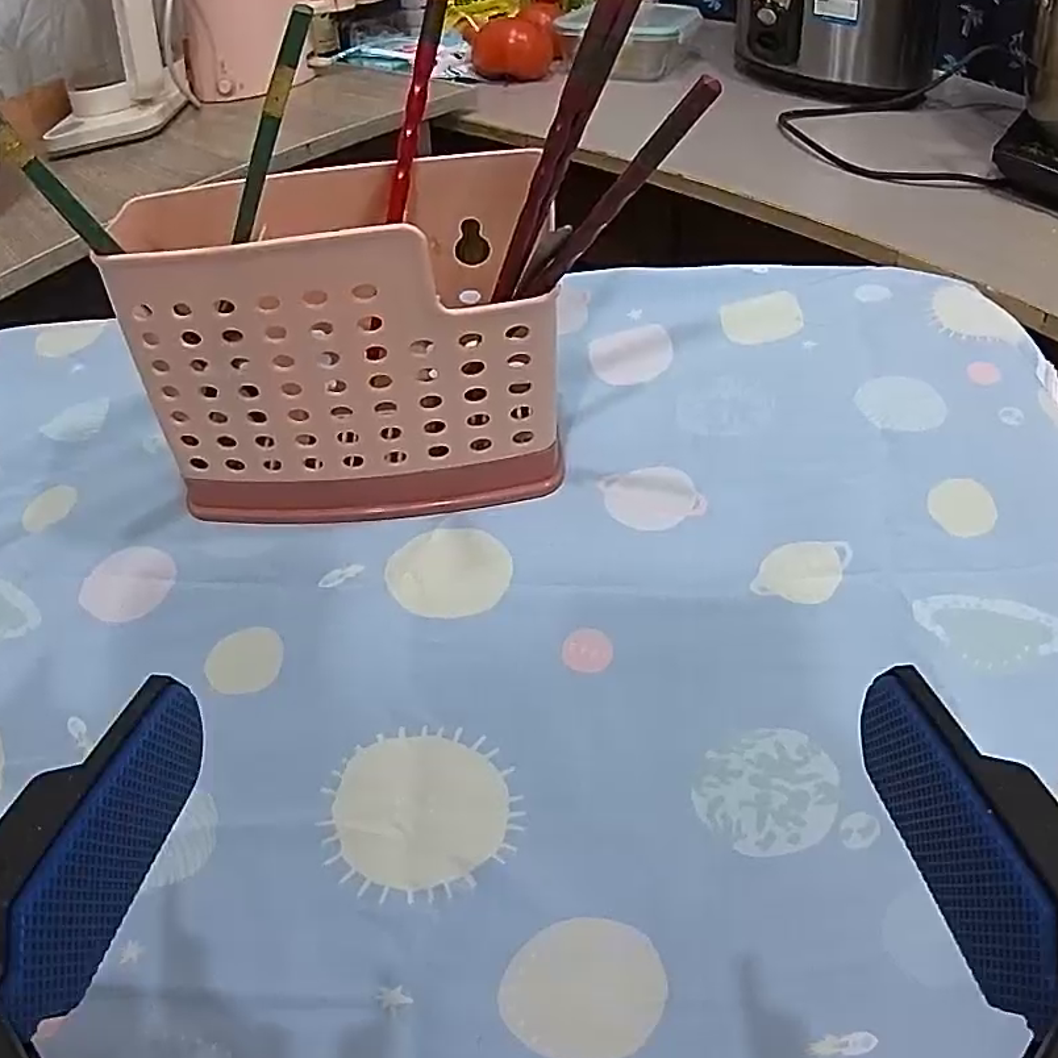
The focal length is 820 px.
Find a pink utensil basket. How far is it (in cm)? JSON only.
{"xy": [328, 371], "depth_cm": 32.2}
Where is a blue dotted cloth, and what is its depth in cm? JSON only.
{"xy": [532, 946], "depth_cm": 22.5}
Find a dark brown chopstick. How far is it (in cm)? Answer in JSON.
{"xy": [700, 98], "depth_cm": 23.6}
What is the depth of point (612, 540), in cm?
35.4
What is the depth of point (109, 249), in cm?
28.1
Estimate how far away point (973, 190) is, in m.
0.622
